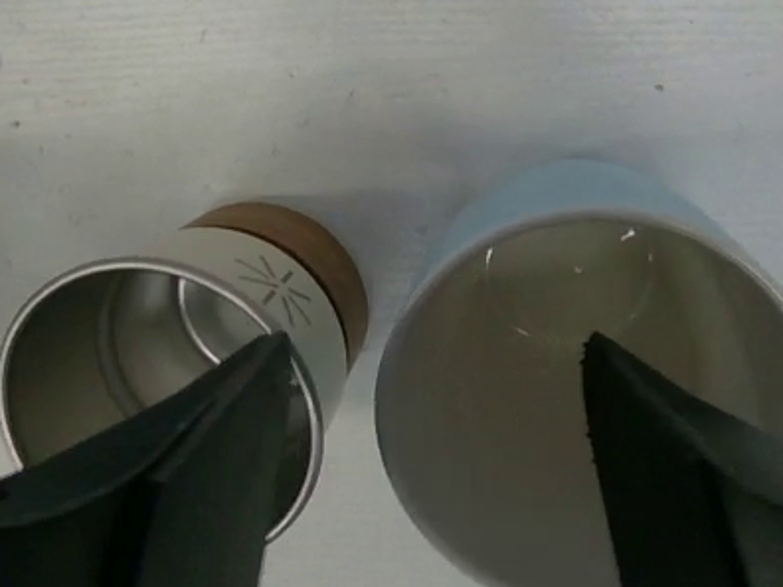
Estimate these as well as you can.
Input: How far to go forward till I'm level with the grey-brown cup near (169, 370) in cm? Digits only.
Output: 3.6
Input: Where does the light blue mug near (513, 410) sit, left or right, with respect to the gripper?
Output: right
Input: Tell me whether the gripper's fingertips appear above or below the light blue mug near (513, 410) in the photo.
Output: above
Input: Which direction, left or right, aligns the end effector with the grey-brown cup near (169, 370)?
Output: left
